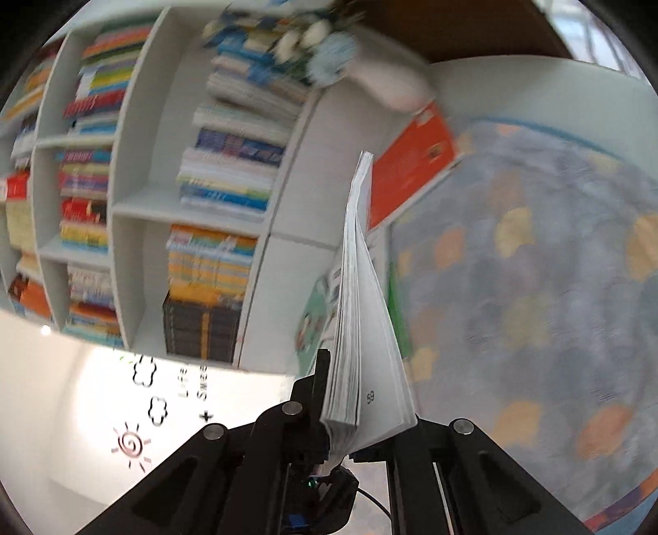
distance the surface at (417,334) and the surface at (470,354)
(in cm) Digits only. 8.4
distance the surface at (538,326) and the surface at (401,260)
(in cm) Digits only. 22.0
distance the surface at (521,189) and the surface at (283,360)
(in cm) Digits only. 75.9
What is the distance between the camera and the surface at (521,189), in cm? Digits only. 18.6
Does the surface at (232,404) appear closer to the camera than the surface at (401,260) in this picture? No.
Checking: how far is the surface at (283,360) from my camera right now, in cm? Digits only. 78.2
